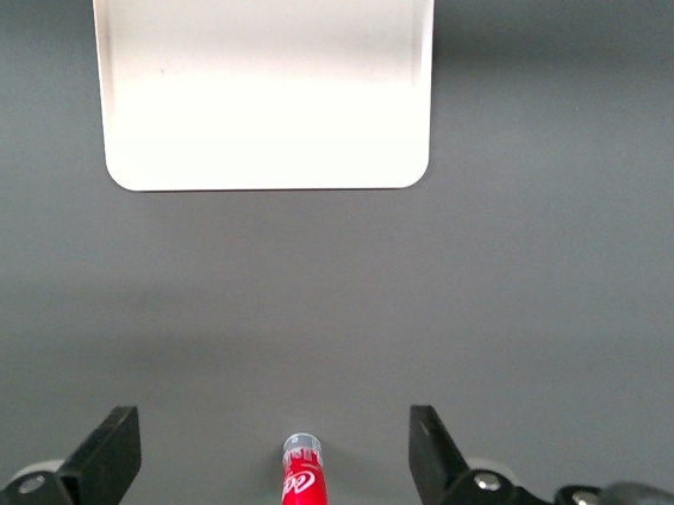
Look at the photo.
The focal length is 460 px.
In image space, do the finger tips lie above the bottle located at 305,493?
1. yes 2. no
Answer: 1. yes
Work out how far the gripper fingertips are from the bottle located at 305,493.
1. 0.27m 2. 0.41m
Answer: 2. 0.41m
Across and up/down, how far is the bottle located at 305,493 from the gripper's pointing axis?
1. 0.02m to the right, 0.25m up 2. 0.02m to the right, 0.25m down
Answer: 2. 0.02m to the right, 0.25m down
